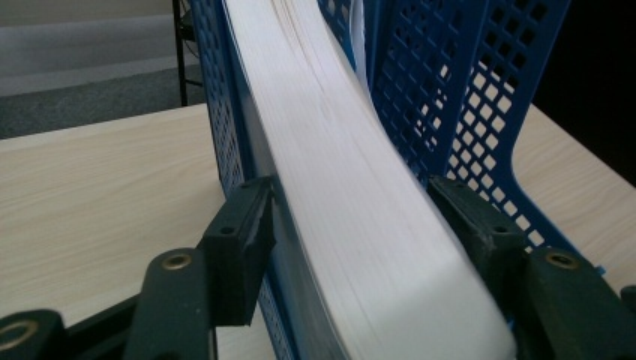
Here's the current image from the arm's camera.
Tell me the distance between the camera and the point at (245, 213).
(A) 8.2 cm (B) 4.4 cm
A
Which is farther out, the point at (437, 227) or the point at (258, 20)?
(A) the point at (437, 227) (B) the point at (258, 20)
B
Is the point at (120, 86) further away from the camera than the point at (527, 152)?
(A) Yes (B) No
A
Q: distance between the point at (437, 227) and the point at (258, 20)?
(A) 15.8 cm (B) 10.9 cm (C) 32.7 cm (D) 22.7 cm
B
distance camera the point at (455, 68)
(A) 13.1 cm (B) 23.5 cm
B
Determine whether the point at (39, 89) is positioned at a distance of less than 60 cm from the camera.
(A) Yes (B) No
B
